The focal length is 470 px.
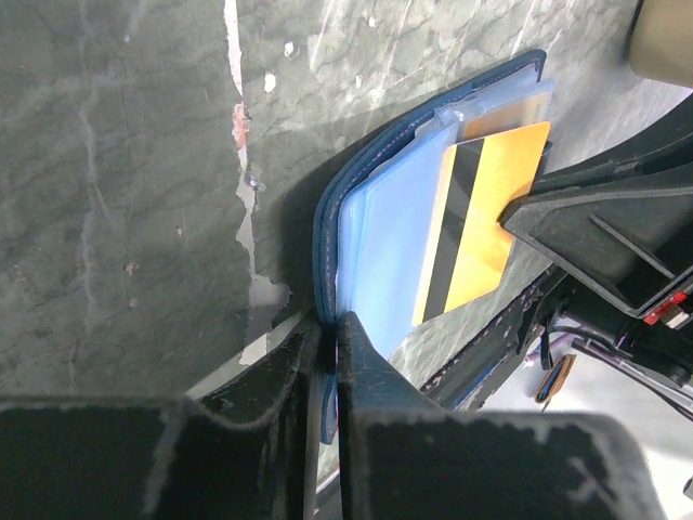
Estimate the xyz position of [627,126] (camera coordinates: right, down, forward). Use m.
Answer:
(0.238, -0.113, 0.391)

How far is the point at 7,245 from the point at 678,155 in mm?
236

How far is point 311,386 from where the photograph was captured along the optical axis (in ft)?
0.32

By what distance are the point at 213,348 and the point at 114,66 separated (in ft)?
0.26

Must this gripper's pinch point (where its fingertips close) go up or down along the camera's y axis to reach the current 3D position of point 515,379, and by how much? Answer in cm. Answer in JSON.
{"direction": "down", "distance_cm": 11.6}

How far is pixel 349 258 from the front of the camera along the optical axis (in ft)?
0.43

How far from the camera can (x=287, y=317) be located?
154mm

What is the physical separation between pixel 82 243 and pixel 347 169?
6.8cm

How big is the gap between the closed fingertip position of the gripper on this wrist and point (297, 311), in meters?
0.01

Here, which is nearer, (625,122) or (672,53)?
(672,53)

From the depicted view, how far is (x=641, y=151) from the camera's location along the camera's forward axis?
19.9cm

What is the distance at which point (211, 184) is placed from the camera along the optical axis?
0.11 metres

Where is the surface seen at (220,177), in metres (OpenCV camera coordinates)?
(-0.029, -0.019, 0.110)

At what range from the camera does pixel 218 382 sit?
14.2cm

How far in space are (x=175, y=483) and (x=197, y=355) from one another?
0.334 feet

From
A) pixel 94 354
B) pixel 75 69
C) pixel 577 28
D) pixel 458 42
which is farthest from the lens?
pixel 577 28

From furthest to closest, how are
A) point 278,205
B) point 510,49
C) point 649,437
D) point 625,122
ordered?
1. point 649,437
2. point 625,122
3. point 510,49
4. point 278,205

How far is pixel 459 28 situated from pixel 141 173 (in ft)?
0.38

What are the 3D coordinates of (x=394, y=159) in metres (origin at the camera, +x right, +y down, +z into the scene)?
(0.014, -0.029, 0.136)

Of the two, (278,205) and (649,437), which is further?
(649,437)

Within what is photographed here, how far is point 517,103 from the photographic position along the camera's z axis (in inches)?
6.98

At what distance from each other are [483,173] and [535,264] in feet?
0.70

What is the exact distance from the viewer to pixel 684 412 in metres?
0.71

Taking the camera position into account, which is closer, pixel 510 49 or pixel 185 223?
pixel 185 223

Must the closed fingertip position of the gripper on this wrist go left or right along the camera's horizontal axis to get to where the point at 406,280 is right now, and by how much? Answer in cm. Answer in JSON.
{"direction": "right", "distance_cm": 2.6}

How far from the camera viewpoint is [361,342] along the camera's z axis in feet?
0.37

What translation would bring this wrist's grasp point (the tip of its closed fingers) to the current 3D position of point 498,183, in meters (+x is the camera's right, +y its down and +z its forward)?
(0.064, -0.048, 0.034)
